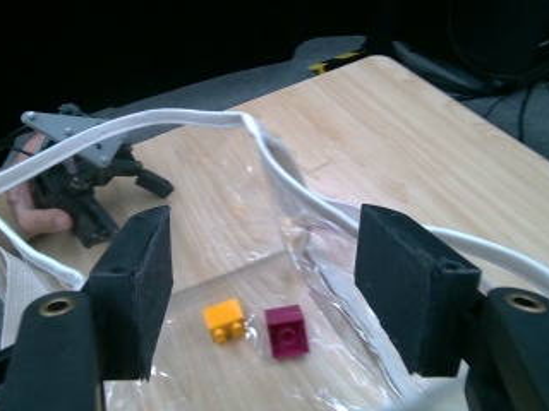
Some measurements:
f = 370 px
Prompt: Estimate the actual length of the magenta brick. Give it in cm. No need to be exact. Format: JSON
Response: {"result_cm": 4}

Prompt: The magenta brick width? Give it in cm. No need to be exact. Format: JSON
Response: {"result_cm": 3}

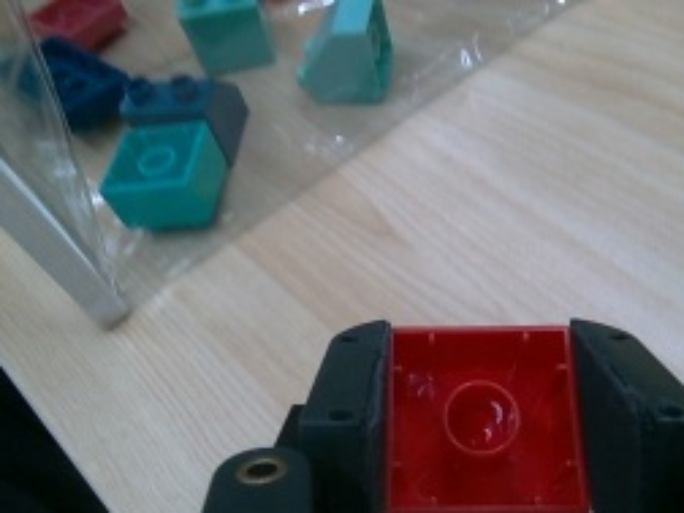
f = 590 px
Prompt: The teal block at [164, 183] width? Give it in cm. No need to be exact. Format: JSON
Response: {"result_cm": 4}

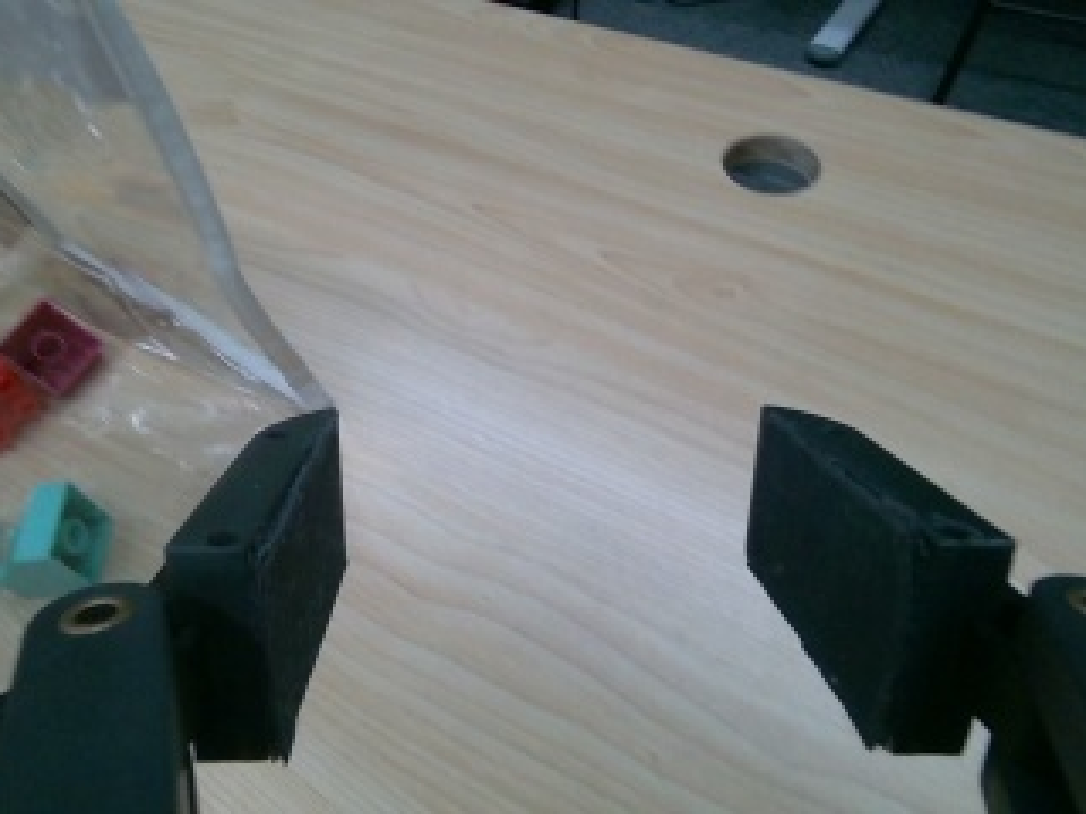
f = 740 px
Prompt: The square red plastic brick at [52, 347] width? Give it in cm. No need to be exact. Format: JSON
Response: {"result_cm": 4}

